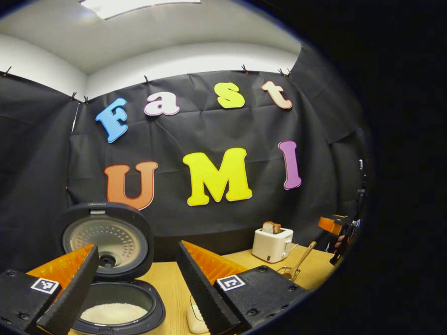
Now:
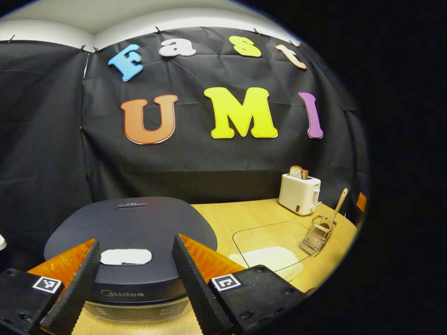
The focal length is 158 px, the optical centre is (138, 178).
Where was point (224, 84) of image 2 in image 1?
[203, 148]
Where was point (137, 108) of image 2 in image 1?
[120, 175]
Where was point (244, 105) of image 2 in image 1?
[221, 170]
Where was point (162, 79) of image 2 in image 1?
[145, 142]
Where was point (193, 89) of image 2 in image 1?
[173, 155]
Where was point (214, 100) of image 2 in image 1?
[192, 167]
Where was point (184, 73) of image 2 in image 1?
[165, 136]
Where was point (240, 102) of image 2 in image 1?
[217, 167]
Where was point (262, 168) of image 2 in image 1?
[235, 228]
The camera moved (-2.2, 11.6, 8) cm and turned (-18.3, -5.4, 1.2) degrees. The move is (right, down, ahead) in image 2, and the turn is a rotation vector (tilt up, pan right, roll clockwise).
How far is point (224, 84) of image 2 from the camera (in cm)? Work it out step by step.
Same point in image 1: (203, 148)
Lens distortion: too large to triangulate
Estimated depth ≈ 54.6 cm
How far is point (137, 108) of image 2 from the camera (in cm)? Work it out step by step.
Same point in image 1: (120, 175)
Lens distortion: too large to triangulate
Estimated depth ≈ 79.8 cm
